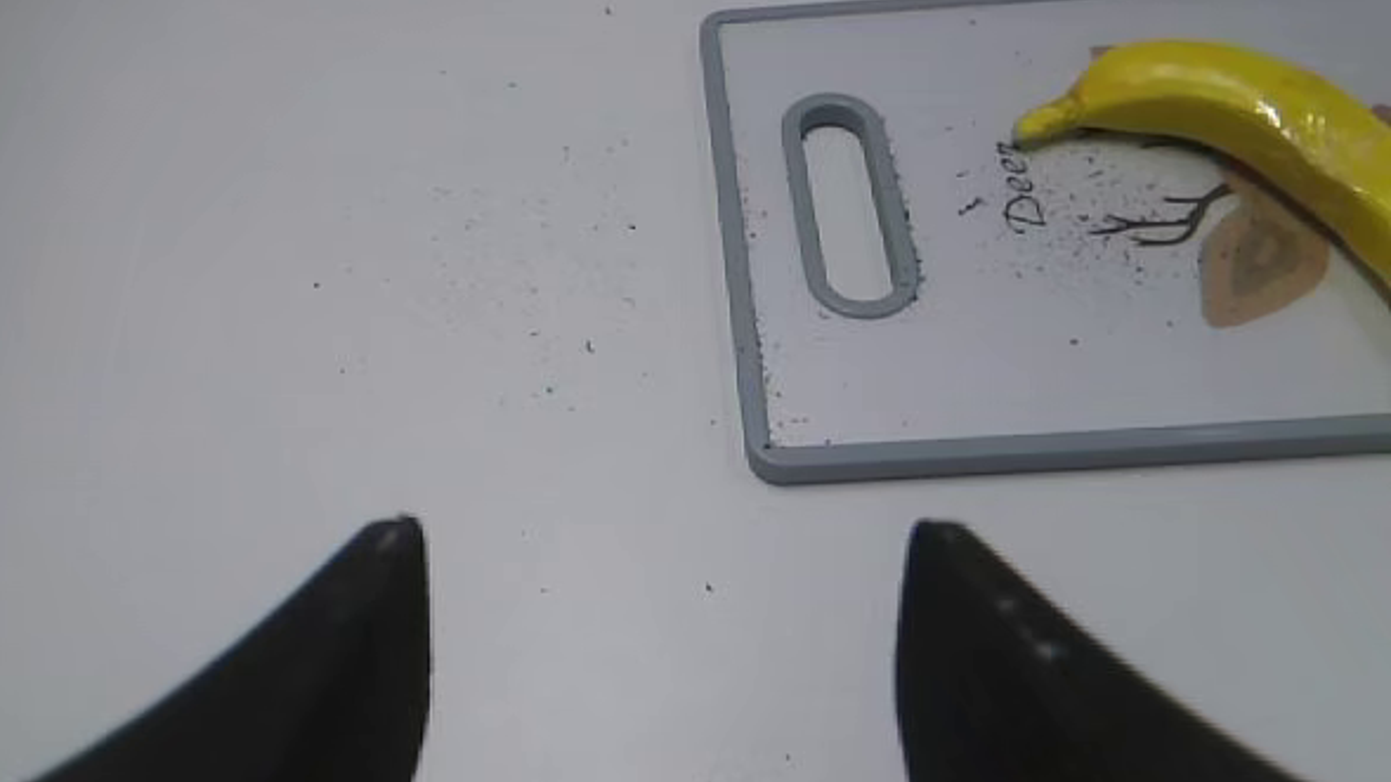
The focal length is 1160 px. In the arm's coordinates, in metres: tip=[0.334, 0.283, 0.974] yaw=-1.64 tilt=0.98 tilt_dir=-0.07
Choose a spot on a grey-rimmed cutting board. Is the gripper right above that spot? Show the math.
Grey-rimmed cutting board: pixel (759, 360)
Where the gripper would land: below the picture
Gap right in the picture ≈ 0.036 m
Gap up in the picture ≈ 0.172 m
Picture right, in the arm's axes = (cos(yaw), sin(yaw)) = (cos(-1.64), sin(-1.64)) = (-0.069, -0.998)
Picture up, in the arm's axes = (-sin(yaw), cos(yaw)) = (0.998, -0.069)
Move = gap right × picture right + gap up × picture up = 0.036 × (-0.069, -0.998) + 0.172 × (0.998, -0.069) = (0.169, -0.048) m
Goal = tip + move = (0.334, 0.283) + (0.169, -0.048) = (0.503, 0.235) m
Distance to move = √(0.169² + (-0.048)²) = 0.176 m
Lined up (within 0.02 m)? 0.176 ≥ 0.02, so no
